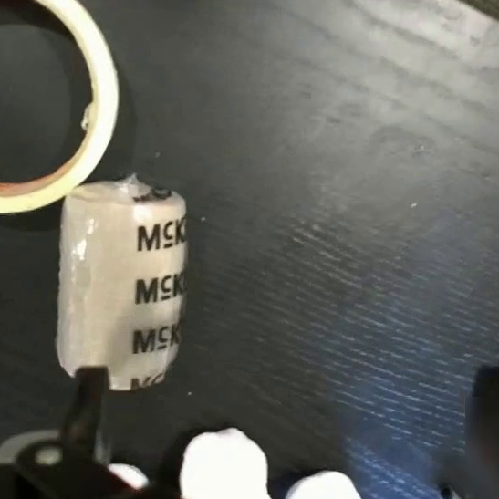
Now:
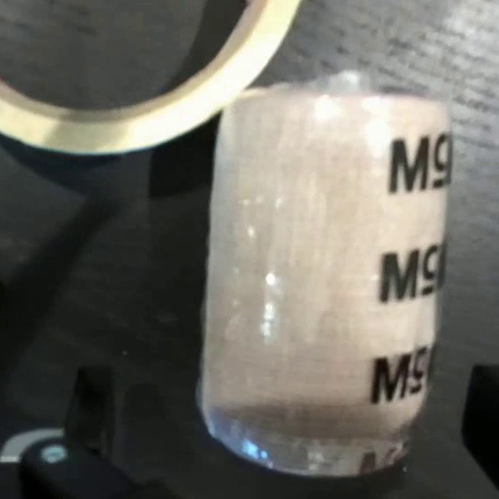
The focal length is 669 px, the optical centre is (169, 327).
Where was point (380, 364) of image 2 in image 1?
[137, 333]
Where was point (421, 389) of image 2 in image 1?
[166, 347]
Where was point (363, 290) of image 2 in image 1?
[124, 297]
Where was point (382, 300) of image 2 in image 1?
[135, 302]
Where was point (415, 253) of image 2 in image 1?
[152, 279]
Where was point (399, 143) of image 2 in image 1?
[140, 228]
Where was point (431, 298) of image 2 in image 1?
[170, 301]
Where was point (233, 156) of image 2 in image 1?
[66, 223]
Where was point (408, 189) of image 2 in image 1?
[146, 249]
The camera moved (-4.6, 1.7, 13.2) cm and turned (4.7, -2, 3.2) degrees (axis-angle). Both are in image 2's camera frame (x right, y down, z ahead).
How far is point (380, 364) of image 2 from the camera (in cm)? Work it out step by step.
Same point in image 1: (137, 333)
Lens distortion: small
Corrected for the turn = (137, 333) rotated by (-4.7, 2, -3.2) degrees = (162, 389)
Shift in x = 162 - 380 = -218 px
Pixels from centre = 162 - 169 = -7 px
Depth = (focal length * move right - pixels from centre * move ahead) / shift = (669 * (-4.6) - (-7) * 13.2) / (-218) = (-3077.4 - (-92.4)) / (-218) = -2985 / (-218) = 13.7 cm
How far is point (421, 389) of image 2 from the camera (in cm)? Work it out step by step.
Same point in image 1: (166, 347)
Lens distortion: small
Corrected for the turn = (166, 347) rotated by (-4.7, 2, -3.2) degrees = (192, 402)
Shift in x = 192 - 421 = -229 px
Pixels from centre = 192 - 169 = 23 px
Depth = (focal length * move right - pixels from centre * move ahead) / shift = (669 * (-4.6) - 23 * 13.2) / (-229) = (-3077.4 - 303.6) / (-229) = -3381 / (-229) = 14.8 cm
